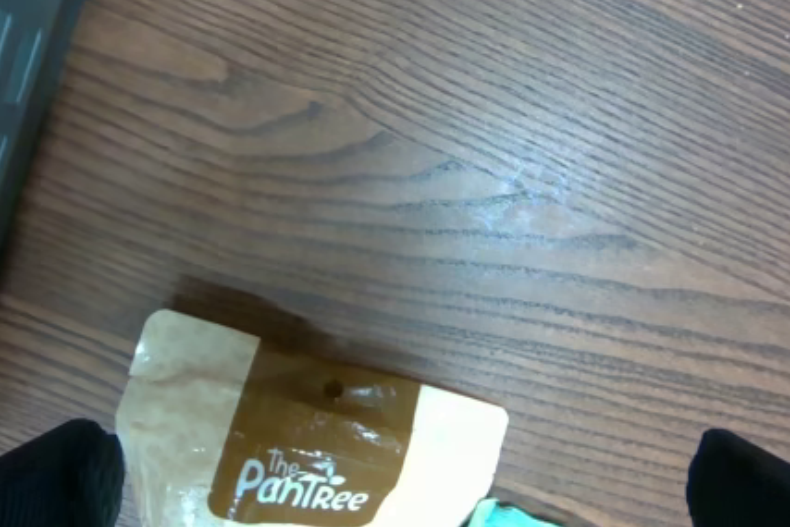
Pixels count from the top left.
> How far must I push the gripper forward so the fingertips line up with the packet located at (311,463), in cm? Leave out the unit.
9.7
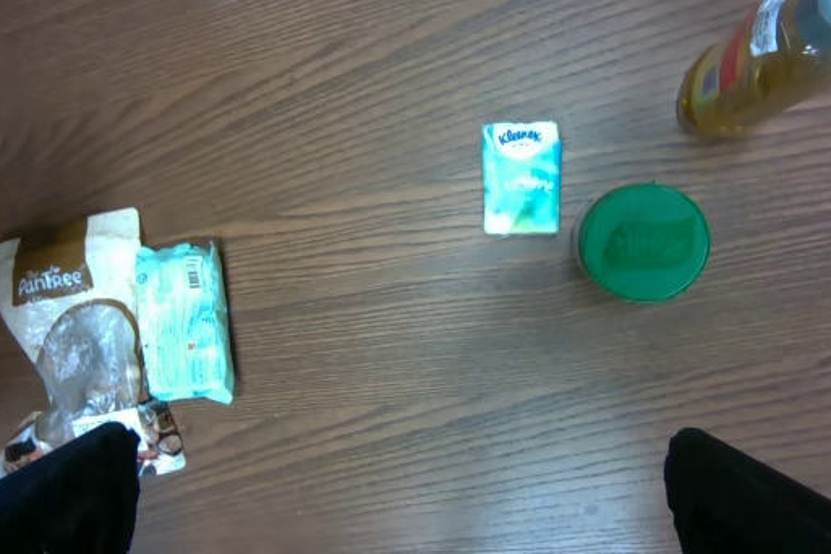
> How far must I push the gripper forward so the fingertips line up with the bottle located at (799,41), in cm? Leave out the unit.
15.9
